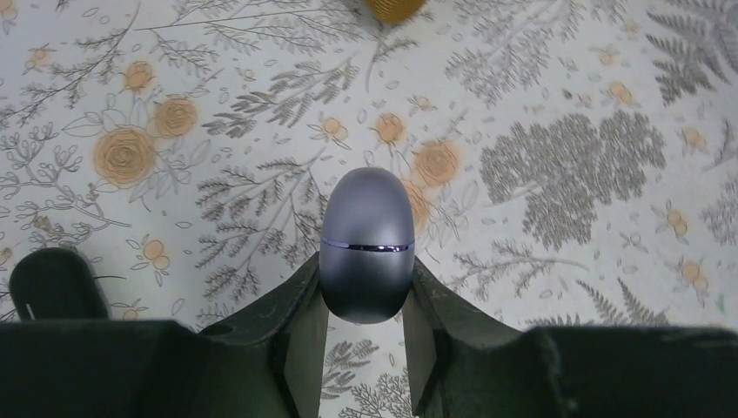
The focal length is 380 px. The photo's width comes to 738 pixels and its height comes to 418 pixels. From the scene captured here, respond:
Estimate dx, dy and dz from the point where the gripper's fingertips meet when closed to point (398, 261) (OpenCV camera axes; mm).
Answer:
(10, -6, -48)

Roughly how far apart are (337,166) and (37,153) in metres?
0.195

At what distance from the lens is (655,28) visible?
0.880 ft

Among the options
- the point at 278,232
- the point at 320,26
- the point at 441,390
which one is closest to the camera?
the point at 441,390

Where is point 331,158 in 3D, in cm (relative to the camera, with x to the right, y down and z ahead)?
(-2.6, -3.6, 24.7)

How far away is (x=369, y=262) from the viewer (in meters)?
0.098

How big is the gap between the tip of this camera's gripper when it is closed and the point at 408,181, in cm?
10.8

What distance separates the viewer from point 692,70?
26.5 centimetres

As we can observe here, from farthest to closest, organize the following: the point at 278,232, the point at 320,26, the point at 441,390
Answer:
the point at 320,26 > the point at 278,232 > the point at 441,390

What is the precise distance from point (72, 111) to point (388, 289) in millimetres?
263

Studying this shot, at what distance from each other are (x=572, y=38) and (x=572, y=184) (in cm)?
10.7

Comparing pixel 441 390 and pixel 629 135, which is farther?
pixel 629 135

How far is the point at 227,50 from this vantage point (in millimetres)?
254

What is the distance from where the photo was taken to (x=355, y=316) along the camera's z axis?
0.105m

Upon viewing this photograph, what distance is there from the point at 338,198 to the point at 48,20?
0.942ft

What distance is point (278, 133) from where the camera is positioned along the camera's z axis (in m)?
0.248

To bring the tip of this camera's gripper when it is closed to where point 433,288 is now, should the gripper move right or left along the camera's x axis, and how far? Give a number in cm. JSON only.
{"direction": "right", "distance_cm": 1.9}

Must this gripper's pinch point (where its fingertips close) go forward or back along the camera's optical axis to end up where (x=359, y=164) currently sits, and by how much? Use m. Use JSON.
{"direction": "forward", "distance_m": 0.098}

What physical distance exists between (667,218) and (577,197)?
0.063 meters

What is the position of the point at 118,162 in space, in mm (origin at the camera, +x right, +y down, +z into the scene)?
(-164, -33, 241)

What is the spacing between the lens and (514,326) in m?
0.236

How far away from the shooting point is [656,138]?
25.7cm

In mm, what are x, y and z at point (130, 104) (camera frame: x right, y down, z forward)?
(-160, -72, 247)

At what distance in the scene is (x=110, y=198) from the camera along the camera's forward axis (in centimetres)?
23.8

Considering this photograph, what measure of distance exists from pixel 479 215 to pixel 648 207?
0.117 metres

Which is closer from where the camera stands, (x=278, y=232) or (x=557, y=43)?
(x=278, y=232)

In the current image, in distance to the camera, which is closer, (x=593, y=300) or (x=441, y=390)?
(x=441, y=390)
